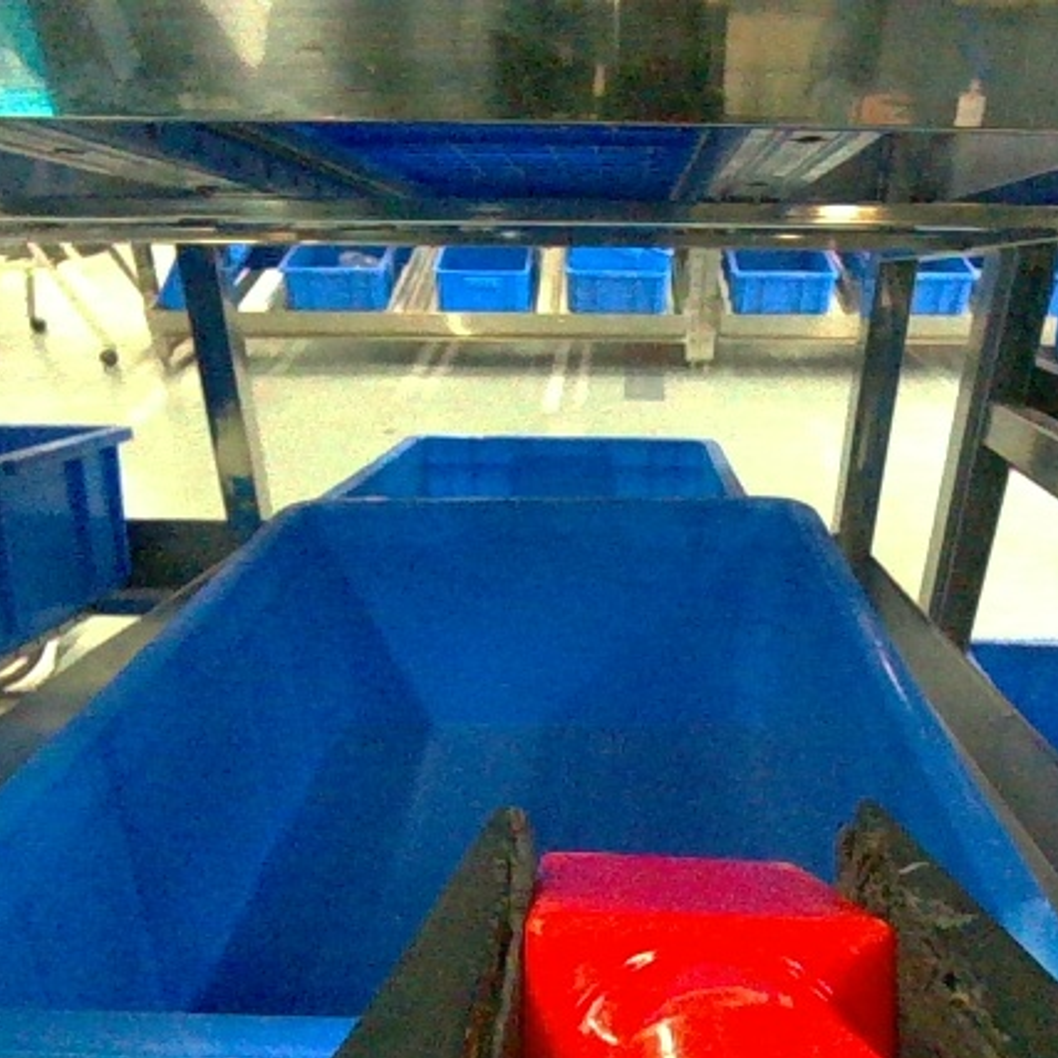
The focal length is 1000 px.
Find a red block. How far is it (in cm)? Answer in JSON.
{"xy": [707, 1029], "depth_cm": 7.0}
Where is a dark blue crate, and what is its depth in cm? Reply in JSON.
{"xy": [533, 719], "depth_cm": 68.9}
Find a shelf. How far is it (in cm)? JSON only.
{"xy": [979, 447], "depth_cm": 97.0}
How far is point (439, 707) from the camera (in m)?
0.688
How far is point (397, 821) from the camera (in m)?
0.593
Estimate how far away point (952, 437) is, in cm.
100.2
